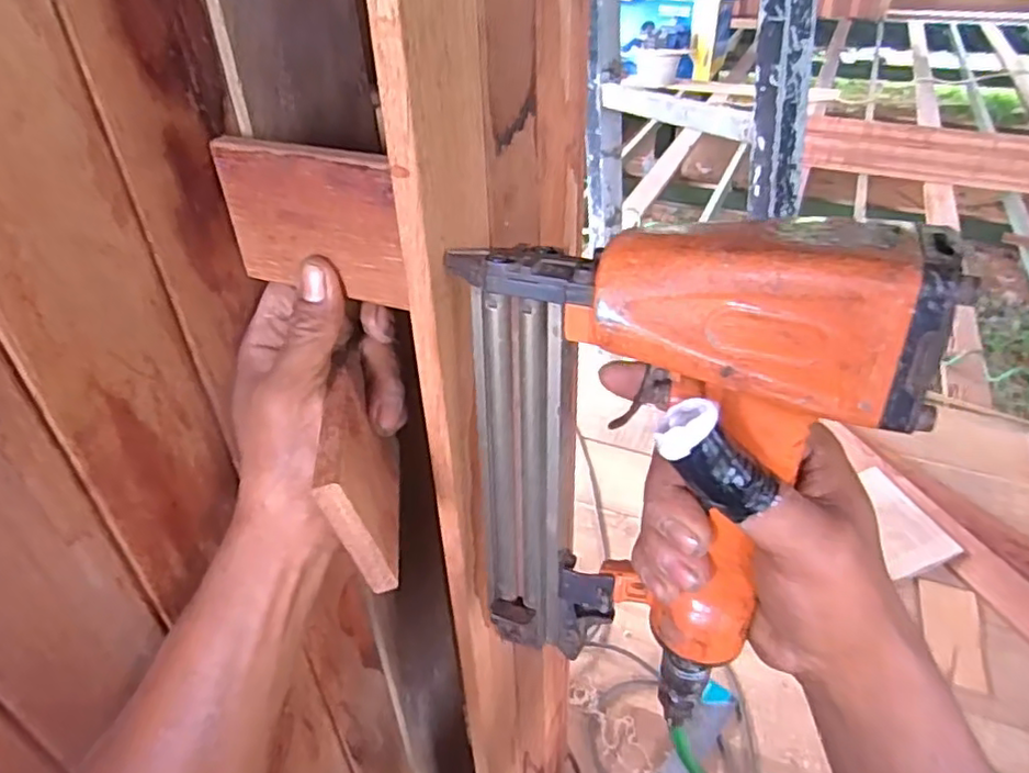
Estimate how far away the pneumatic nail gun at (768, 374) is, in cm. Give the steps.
Edge pixels: (446, 268), (961, 268)
Actual size ≈ 21.1 cm
Size in pixels = 961 − 446 = 515 px
Focal length ≈ 680 px
Depth = focal length × actual size / size in pixels = 680 × 21.1 / 515 = 27.9 cm
